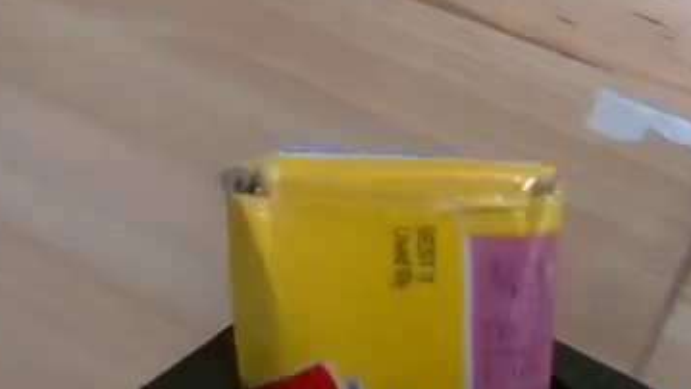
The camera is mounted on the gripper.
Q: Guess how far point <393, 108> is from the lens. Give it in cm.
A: 22.5
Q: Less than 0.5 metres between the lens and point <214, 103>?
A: yes
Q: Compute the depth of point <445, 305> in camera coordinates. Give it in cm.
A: 7.5
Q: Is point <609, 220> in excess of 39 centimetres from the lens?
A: no
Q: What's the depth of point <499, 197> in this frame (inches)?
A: 2.9
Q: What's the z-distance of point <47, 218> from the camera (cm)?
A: 23.1
